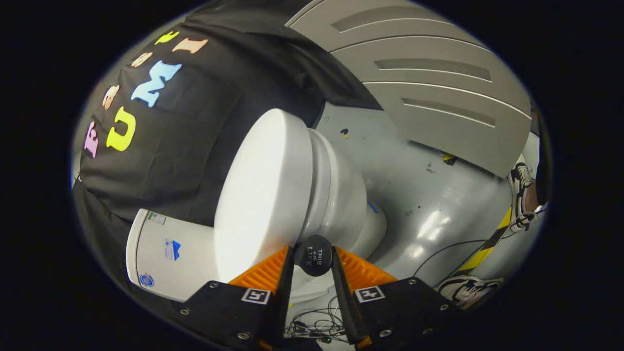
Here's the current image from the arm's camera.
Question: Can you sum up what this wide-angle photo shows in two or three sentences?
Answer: A gripper with orange and black fingers reaches towards a large, rounded white fixture that looks like a toilet. Behind it hangs dark cloth decorated with colourful letters, and a grey ridged panel is at the upper right. Shoes and black-and-yellow striped tape can be seen near the right edge.

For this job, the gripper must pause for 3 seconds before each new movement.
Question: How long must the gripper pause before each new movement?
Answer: It must pause for 3 seconds.

Question: Find the depth of the point at x=301, y=201. Measure in millimetres.
Answer: The distance between the lens and the point at x=301, y=201 is 149 millimetres.

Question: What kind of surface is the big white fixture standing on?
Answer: It is standing on a smooth, shiny grey floor.

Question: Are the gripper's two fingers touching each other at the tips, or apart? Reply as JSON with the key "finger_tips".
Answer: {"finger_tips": "apart"}

Question: am i right that the point at x=442, y=132 is further from camera than the point at x=333, y=105
Reply YES or NO.
Answer: NO.

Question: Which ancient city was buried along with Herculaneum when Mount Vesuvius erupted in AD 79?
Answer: Pompeii

Question: What depth would a depth sensor at the camera report for the point at x=230, y=86, in millimetres?
Answer: The point at x=230, y=86 sits 784 millimetres from the camera.

Question: depth from camera for the grey floor located at x=429, y=205
Measure in millimetres.
Answer: The range from the camera to the grey floor located at x=429, y=205 is 383 millimetres.

